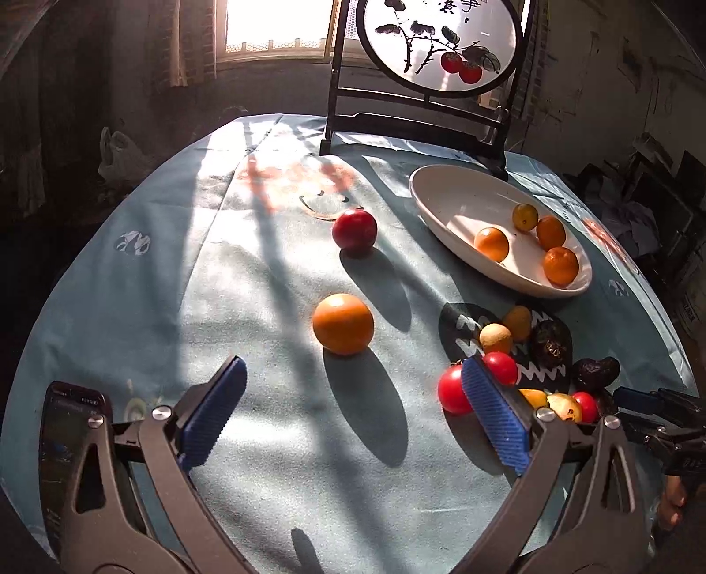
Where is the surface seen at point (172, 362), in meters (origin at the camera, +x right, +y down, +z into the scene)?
(-0.121, 0.055, 0.146)

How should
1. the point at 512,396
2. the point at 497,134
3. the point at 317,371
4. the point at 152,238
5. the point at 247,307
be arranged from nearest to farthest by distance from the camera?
1. the point at 512,396
2. the point at 317,371
3. the point at 247,307
4. the point at 152,238
5. the point at 497,134

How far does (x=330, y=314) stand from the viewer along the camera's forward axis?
159 mm

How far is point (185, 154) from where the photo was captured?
1.147 feet

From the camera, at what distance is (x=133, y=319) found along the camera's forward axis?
15.9 centimetres

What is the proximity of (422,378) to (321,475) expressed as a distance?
8.9cm

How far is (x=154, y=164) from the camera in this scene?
85.5 centimetres

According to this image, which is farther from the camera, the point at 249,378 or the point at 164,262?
the point at 164,262

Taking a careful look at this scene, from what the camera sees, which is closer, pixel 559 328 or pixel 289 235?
pixel 559 328

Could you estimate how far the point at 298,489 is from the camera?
109 mm

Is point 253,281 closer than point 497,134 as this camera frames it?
Yes

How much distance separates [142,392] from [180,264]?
4.56 inches

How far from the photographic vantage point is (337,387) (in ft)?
0.514

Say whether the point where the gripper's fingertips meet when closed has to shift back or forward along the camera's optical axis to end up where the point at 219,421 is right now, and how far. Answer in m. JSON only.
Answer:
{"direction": "back", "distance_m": 0.050}

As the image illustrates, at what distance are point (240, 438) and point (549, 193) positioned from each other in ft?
2.085

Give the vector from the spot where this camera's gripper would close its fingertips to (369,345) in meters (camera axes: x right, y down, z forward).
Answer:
(0.012, 0.010, 0.051)

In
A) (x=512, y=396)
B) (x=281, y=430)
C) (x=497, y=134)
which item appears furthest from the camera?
(x=497, y=134)

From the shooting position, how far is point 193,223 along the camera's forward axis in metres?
0.237

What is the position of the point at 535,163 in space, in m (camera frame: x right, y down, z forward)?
(0.523, -0.335, 0.599)

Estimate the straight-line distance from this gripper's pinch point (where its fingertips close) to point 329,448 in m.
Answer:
0.060

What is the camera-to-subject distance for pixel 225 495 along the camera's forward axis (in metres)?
0.098

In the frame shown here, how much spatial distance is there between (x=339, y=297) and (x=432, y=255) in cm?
12.3

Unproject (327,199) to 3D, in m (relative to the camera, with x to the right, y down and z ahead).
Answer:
(-0.029, -0.093, 0.301)

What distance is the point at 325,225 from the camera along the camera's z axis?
26.7cm

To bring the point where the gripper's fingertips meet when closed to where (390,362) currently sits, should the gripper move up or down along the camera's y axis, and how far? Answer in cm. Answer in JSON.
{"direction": "down", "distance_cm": 2.0}

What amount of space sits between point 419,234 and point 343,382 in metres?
0.173

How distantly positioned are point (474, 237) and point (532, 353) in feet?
0.475
